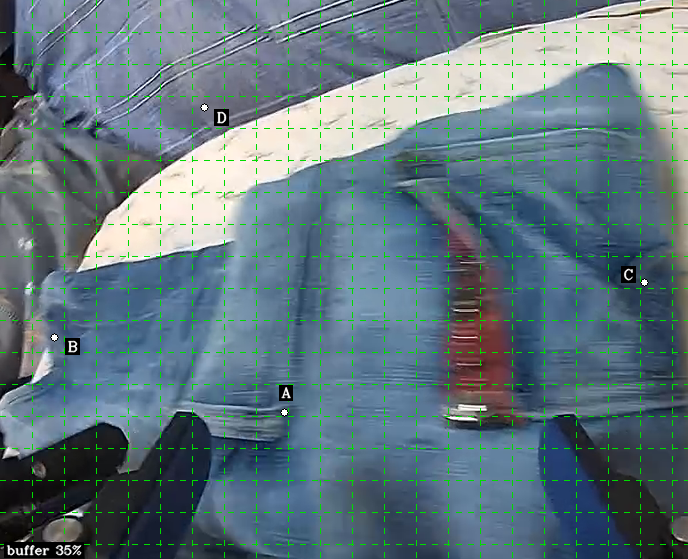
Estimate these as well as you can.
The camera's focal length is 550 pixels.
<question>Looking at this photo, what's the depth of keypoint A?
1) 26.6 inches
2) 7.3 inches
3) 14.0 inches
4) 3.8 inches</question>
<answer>2</answer>
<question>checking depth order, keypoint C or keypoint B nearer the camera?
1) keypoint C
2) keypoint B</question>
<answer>1</answer>
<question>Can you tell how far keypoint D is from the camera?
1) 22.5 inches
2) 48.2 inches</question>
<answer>1</answer>
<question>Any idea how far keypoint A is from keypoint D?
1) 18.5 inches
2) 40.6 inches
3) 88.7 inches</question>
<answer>1</answer>
